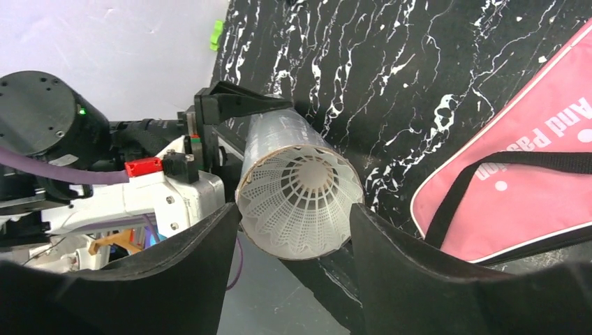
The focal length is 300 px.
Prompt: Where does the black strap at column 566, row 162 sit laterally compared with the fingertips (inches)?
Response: 9.5 in right

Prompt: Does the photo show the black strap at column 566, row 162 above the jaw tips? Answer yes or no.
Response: Yes

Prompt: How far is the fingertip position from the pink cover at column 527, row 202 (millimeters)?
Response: Roughly 259 mm

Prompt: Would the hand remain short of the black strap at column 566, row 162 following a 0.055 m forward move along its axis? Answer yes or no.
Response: Yes

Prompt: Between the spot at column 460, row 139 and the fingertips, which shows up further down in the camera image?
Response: The fingertips

